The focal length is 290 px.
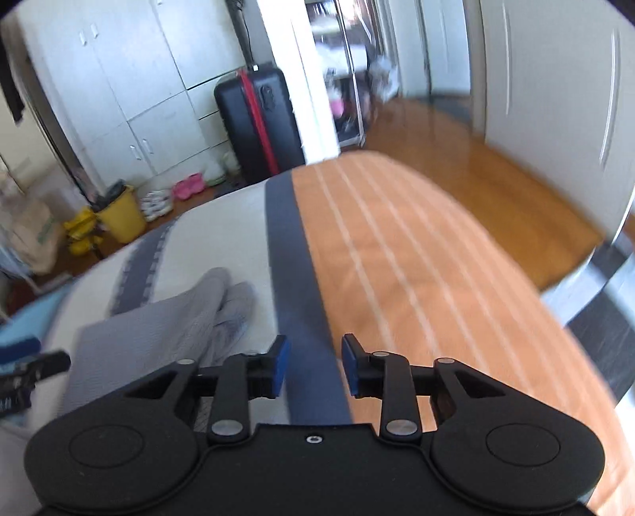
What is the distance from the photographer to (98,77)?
930 mm

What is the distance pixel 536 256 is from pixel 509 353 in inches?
30.54

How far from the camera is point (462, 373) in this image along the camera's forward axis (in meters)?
0.079

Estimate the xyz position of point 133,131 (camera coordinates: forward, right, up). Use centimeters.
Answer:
(121.5, -94.5, 75.2)

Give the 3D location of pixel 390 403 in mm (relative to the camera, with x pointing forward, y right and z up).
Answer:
(65, 19, -31)

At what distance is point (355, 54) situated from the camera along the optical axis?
1.036 meters

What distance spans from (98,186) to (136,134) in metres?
0.362

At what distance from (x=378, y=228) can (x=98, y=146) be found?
1636 millimetres

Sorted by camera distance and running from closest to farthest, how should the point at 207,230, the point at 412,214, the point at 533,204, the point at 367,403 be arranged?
the point at 367,403
the point at 412,214
the point at 207,230
the point at 533,204

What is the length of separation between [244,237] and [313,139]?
2.859ft

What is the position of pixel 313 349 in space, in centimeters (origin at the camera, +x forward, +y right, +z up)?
(17.3, 0.0, -4.5)

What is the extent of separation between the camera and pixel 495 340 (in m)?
0.158

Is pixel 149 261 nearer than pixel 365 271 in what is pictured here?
No

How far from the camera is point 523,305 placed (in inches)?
6.93

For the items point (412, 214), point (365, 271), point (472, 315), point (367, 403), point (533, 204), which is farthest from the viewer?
point (533, 204)

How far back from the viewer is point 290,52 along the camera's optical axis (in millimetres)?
781

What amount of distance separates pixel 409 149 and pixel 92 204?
1552 mm

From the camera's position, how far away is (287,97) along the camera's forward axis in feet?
2.464

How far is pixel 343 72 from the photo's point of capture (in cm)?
105.9

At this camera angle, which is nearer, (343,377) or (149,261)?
(343,377)

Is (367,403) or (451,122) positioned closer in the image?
(367,403)

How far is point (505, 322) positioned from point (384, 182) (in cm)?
18.5

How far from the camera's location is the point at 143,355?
19.5 centimetres
